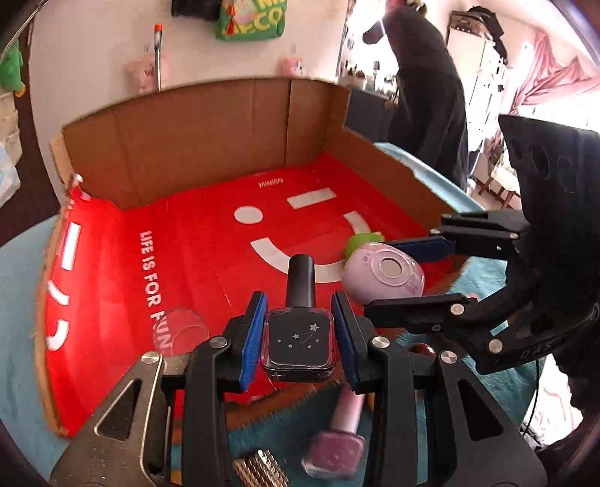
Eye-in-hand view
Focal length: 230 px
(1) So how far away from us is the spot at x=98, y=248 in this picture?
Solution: 173 millimeters
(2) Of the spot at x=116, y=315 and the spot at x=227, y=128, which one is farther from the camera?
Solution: the spot at x=227, y=128
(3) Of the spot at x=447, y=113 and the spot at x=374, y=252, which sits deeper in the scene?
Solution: the spot at x=447, y=113
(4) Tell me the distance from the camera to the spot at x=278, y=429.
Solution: 120 millimeters
